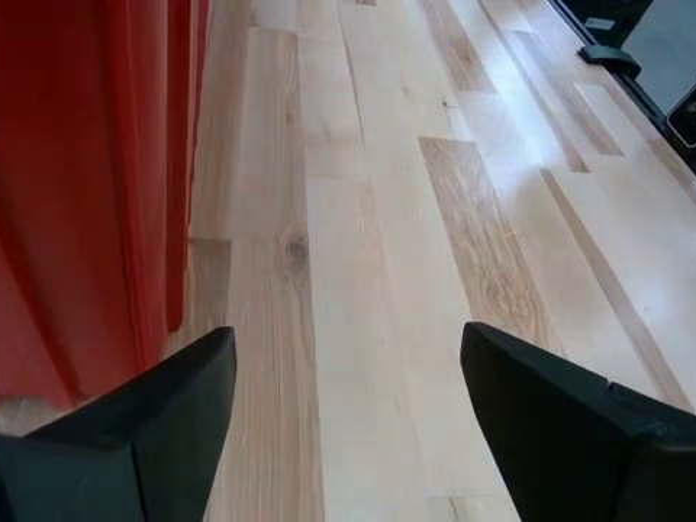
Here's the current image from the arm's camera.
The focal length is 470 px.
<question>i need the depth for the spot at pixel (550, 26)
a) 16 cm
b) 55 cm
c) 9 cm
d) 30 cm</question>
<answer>b</answer>
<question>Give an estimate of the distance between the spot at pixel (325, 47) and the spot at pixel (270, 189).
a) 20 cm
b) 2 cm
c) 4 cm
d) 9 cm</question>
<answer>a</answer>
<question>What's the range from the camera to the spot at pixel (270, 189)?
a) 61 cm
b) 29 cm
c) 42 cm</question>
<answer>b</answer>
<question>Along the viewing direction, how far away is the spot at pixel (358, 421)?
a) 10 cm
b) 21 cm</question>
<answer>b</answer>
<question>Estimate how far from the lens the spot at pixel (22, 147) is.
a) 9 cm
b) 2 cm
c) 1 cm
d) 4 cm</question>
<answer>a</answer>
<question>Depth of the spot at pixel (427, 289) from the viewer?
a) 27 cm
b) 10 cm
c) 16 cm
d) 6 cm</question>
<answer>a</answer>
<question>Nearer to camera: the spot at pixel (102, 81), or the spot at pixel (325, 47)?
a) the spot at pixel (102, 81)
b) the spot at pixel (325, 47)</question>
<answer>a</answer>
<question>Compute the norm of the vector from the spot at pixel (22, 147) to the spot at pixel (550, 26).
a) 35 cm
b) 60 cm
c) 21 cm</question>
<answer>b</answer>
